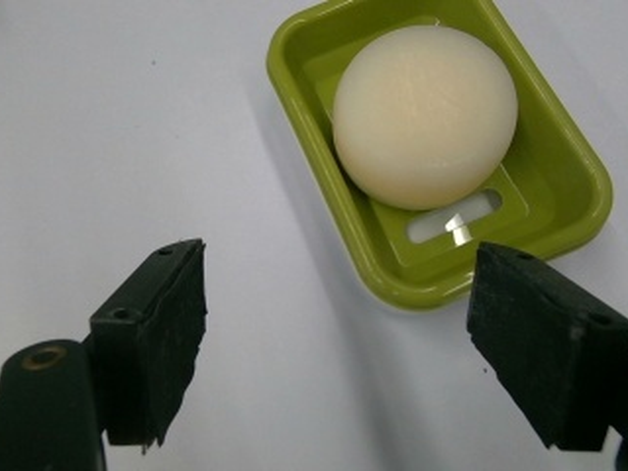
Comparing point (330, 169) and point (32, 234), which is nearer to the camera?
point (330, 169)

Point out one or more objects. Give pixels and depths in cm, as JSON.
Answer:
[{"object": "dish", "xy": [568, 185], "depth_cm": 16.1}]

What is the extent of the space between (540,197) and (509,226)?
16 millimetres

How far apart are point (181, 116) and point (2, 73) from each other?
0.108 metres

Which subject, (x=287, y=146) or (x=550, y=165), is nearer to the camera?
(x=550, y=165)

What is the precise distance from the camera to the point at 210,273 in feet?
0.609

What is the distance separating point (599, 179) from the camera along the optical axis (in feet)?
0.494

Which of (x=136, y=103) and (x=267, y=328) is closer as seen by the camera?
(x=267, y=328)

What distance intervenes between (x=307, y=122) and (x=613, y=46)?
0.156 m

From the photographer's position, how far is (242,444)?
167mm

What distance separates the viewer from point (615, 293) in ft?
0.573

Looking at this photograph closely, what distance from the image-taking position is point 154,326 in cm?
6.9

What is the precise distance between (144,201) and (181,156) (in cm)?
2.8

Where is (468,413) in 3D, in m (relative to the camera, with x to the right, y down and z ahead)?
(0.059, 0.068, 0.165)

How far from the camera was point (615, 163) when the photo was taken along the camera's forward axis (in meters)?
0.190

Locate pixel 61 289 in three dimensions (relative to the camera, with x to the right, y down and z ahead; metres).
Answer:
(-0.114, 0.024, 0.187)

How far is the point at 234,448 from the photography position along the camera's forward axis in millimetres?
166

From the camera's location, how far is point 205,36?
220 mm
